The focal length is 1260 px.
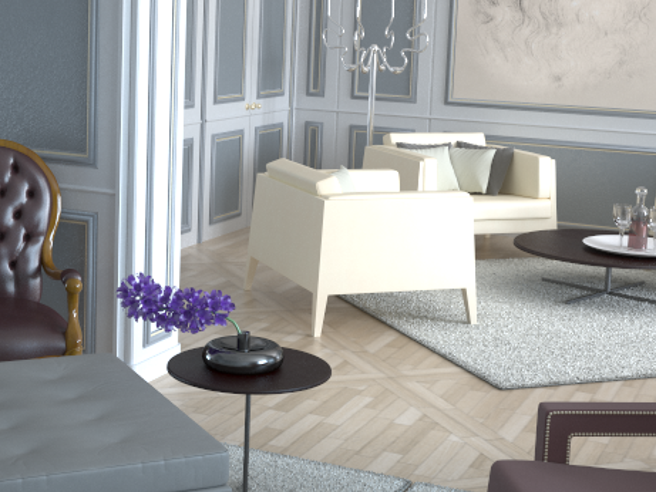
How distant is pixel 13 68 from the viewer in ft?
13.8

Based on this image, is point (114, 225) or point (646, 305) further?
point (646, 305)

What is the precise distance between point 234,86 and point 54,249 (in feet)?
9.55

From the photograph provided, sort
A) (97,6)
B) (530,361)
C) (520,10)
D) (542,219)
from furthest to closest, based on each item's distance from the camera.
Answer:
(520,10)
(542,219)
(530,361)
(97,6)

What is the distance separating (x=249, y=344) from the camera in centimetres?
317

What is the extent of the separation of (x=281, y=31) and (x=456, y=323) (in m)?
2.85

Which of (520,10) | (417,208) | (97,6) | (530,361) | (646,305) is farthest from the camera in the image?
(520,10)

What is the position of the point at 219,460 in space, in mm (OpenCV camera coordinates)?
(-226, 445, 2646)

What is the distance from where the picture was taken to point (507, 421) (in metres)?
4.10

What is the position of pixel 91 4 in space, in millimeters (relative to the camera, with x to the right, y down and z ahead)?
(-767, -784, 4034)

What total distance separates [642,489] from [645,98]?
470 cm

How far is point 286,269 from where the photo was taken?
529 centimetres

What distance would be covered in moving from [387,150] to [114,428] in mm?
4135

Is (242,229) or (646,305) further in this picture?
(242,229)

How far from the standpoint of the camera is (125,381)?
3.08 m

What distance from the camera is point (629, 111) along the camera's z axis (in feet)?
23.1

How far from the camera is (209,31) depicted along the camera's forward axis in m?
6.65

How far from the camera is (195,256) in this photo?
254 inches

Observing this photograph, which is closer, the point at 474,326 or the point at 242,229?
the point at 474,326

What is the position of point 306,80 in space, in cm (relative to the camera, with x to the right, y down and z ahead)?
(-13, -102, 774)

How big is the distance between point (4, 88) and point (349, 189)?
1.83 meters

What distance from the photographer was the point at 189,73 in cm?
650

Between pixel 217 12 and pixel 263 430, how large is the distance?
11.0 feet
